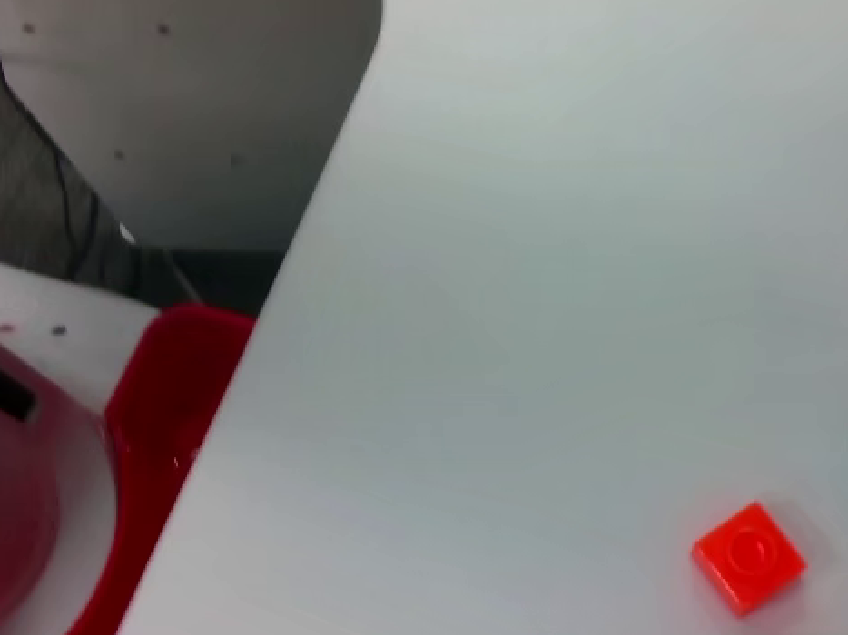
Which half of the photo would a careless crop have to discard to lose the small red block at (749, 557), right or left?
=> right
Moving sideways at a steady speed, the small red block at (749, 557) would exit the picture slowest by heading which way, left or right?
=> left
